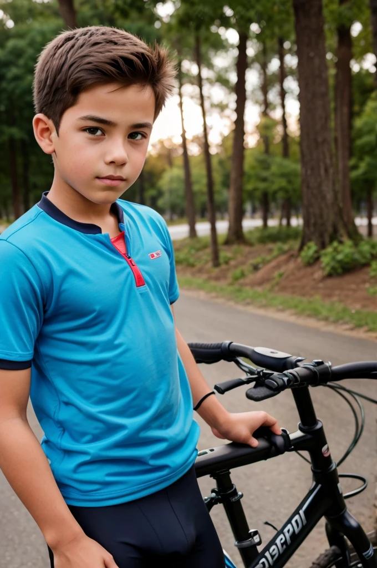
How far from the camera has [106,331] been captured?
125cm

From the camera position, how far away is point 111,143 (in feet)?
4.03

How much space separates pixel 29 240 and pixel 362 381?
486cm

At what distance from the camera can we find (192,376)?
5.39 ft

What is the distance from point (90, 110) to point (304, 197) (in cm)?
1108

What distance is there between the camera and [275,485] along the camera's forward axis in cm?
371

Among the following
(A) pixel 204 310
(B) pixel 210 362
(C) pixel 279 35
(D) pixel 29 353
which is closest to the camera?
(D) pixel 29 353

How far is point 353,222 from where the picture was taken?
1644 centimetres

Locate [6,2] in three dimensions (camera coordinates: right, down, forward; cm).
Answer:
(-950, -1468, 2906)

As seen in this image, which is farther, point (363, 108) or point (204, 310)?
point (363, 108)

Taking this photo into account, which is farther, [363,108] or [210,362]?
[363,108]

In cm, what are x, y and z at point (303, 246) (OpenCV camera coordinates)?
(254, -84, 1230)

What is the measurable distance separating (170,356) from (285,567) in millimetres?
2063

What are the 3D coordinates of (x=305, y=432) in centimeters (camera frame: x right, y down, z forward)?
(36, 46, 172)

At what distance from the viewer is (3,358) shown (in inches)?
44.6

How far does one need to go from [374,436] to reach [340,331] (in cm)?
361

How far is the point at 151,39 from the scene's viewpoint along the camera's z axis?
24.6 meters

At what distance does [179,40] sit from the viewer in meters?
26.3

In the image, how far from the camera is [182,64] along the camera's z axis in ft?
79.6

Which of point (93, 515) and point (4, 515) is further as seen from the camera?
point (4, 515)

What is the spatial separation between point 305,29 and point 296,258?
4824mm

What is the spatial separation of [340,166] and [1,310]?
20.3 m

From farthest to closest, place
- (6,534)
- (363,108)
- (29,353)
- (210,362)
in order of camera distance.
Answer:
1. (363,108)
2. (6,534)
3. (210,362)
4. (29,353)
